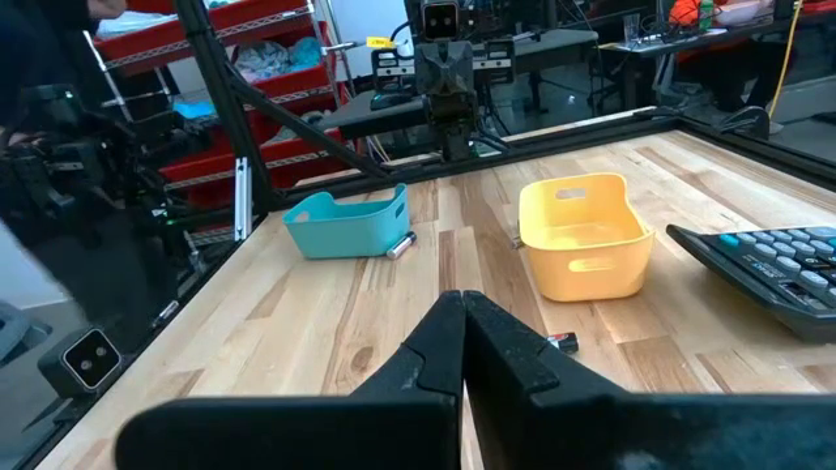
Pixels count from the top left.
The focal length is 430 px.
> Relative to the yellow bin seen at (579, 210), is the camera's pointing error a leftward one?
yes
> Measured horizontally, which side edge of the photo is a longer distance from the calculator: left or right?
left
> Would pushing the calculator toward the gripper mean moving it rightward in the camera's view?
no
